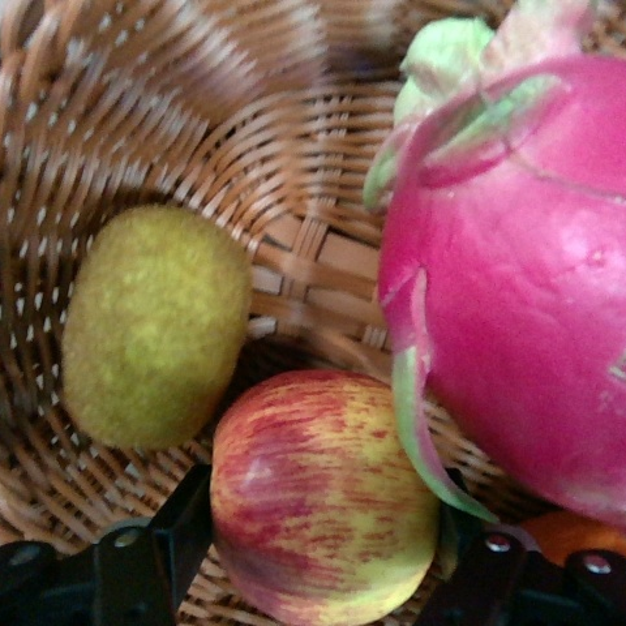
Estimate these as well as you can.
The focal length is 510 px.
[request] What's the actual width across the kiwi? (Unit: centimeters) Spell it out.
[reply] four centimetres
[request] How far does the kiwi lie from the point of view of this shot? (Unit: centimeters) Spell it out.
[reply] twelve centimetres
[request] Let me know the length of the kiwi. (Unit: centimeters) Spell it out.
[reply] seven centimetres
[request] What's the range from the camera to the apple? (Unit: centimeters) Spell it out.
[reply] twelve centimetres
